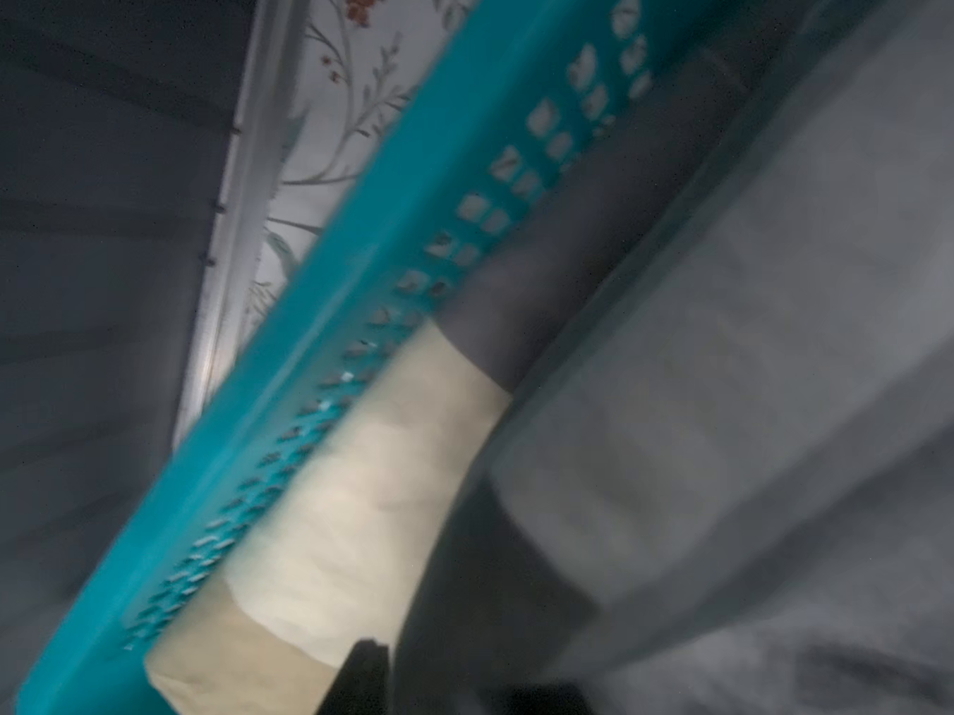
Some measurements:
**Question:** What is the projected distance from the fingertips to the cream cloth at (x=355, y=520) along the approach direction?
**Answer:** 5.5 centimetres

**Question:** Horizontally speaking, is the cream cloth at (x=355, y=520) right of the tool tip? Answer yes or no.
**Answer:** No

